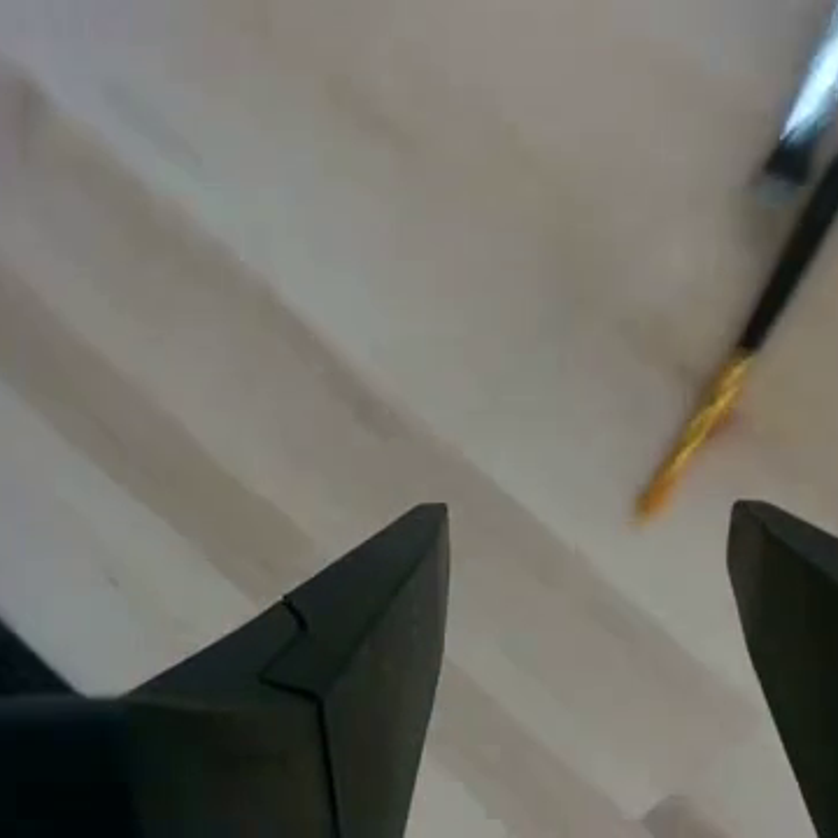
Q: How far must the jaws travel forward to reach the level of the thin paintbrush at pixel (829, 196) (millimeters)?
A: 44 millimeters
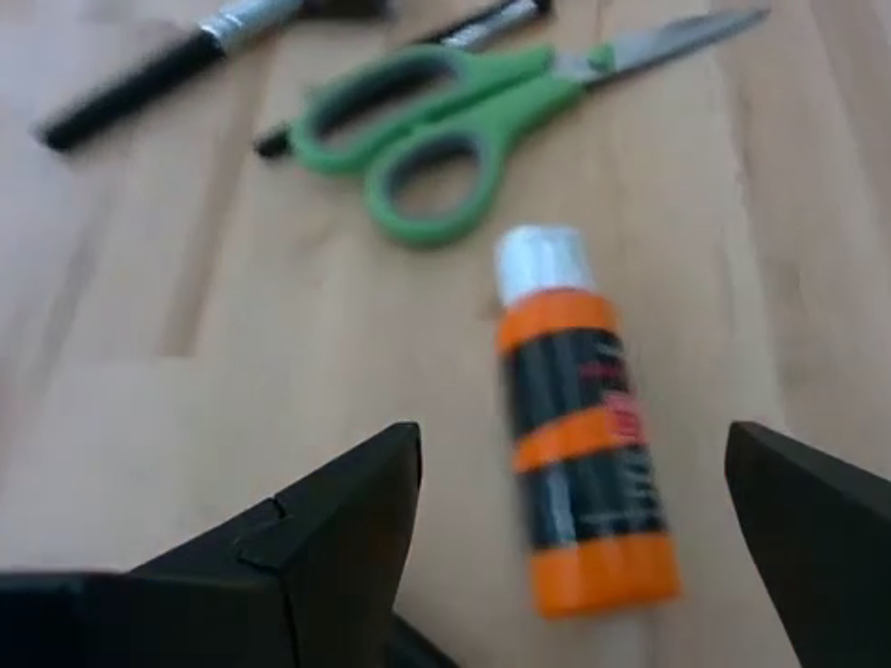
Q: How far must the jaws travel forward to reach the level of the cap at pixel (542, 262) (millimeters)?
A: 61 millimeters
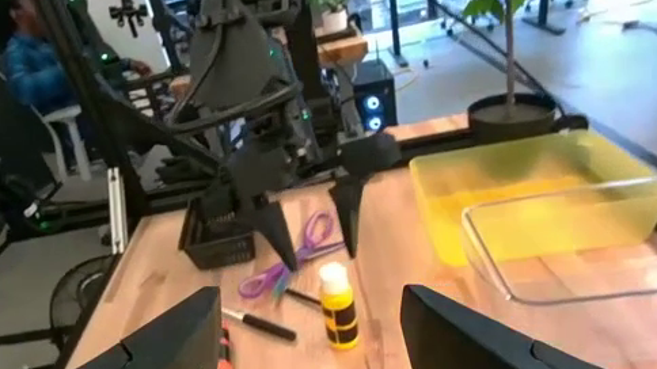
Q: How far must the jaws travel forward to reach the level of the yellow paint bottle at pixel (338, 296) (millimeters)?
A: 285 millimeters
